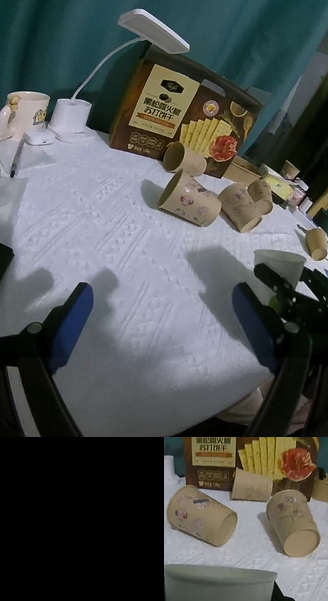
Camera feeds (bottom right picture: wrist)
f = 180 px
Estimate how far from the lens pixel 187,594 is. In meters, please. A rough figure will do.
Approximately 0.07 meters.
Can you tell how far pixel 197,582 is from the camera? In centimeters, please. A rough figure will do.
Its depth is about 7 centimeters.
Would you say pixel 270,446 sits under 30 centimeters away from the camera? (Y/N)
N.
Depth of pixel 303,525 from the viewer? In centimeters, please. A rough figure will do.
Roughly 22 centimeters from the viewpoint.
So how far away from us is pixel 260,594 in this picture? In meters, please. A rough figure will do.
0.08 meters or so.
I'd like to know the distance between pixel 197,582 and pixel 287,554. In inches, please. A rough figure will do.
I'd say 8 inches.
